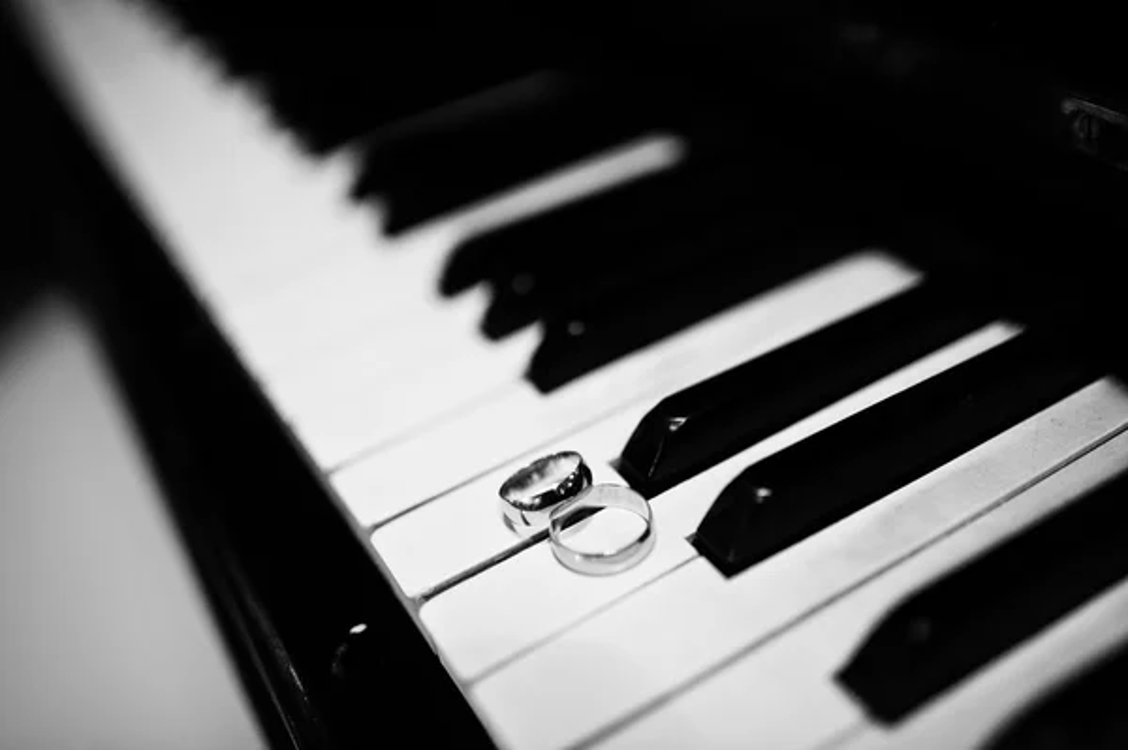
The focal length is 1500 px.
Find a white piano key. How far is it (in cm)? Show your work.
Position in the image: (548, 578)
Endpoints: (423, 611), (1016, 329)
Apparent size = sqrt((1016 - 423)^2 + (611 - 329)^2) = 657 px
Real size ≈ 12.6 cm
Depth = focal length * real size / apparent size = 1500 * 12.6 / 657 = 28.8 cm
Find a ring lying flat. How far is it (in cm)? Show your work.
Position in the image: (611, 555)
Endpoints: (553, 549), (651, 515)
Apparent size = sqrt((651 - 553)^2 + (549 - 515)^2) = 104 px
Real size ≈ 2.0 cm
Depth = focal length * real size / apparent size = 1500 * 2.0 / 104 = 28.8 cm
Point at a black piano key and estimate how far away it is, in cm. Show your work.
Position in the image: (886, 450)
Endpoints: (698, 547), (1070, 352)
Apparent size = sqrt((1070 - 698)^2 + (547 - 352)^2) = 420 px
Real size ≈ 8.2 cm
Depth = focal length * real size / apparent size = 1500 * 8.2 / 420 = 29.3 cm
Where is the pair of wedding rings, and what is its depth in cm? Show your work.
Position in the image: (574, 508)
Endpoints: (510, 478), (649, 551)
Apparent size = sqrt((649 - 510)^2 + (551 - 478)^2) = 157 px
Real size ≈ 3.1 cm
Depth = focal length * real size / apparent size = 1500 * 3.1 / 157 = 29.6 cm
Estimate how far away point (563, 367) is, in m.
0.340
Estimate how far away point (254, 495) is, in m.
0.369
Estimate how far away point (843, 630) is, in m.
0.265
